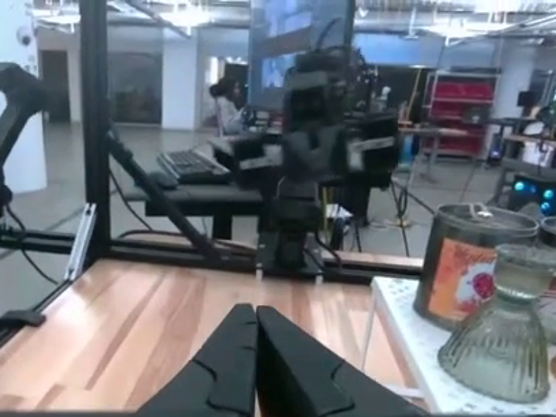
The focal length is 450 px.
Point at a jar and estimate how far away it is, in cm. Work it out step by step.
Location: (469, 259)
Opposite edges: (417, 311), (498, 208)
Apparent size = √((498 - 417)² + (311 - 208)²) = 131 px
Physical size ≈ 11.1 cm
Distance = focal length × physical size / apparent size = 450 × 11.1 / 131 = 38.1 cm
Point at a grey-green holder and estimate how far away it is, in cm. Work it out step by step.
Location: (514, 327)
Opposite edges: (492, 397), (502, 246)
Apparent size = √((502 - 492)² + (397 - 246)²) = 151 px
Physical size ≈ 9.8 cm
Distance = focal length × physical size / apparent size = 450 × 9.8 / 151 = 29.2 cm
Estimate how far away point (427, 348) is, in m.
0.34
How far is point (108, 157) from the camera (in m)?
0.80
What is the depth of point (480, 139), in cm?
451.0
